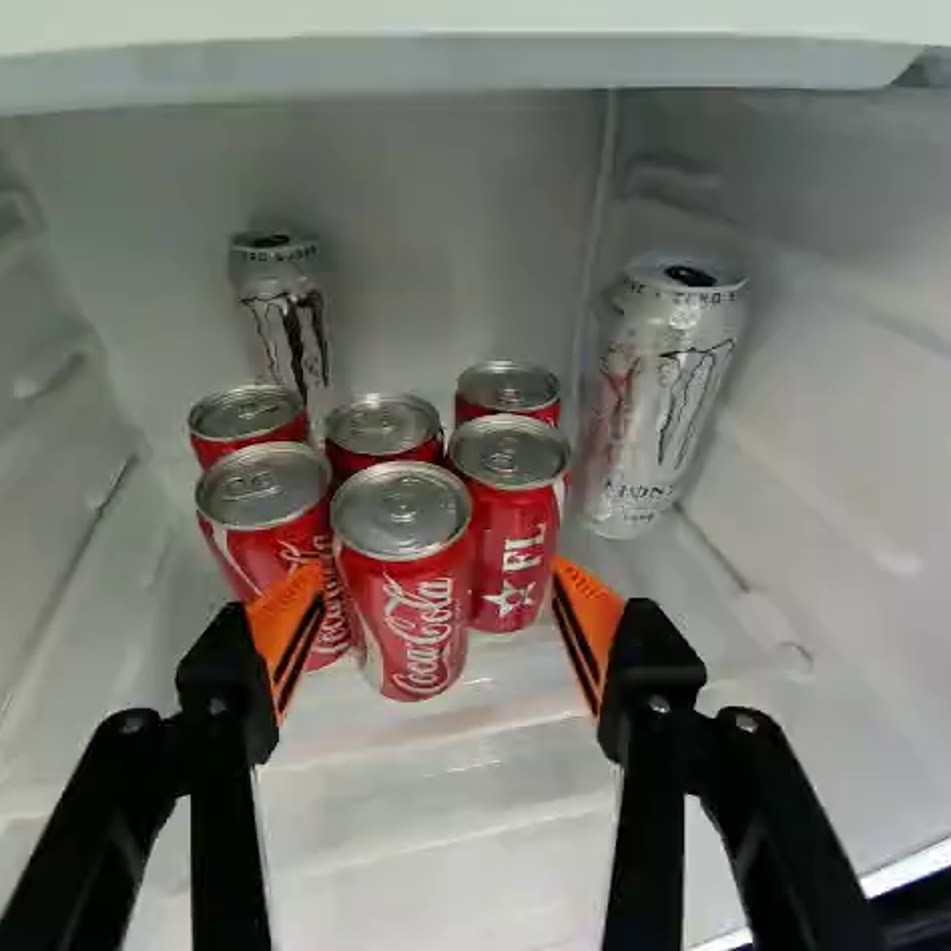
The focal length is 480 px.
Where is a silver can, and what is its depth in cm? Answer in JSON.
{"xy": [671, 324], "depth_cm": 21.6}
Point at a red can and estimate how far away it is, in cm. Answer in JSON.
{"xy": [400, 518], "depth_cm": 17.4}
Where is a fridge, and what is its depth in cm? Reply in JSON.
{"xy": [17, 187], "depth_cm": 26.9}
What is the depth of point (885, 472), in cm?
19.0
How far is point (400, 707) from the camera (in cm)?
21.8
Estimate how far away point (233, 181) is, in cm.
29.5
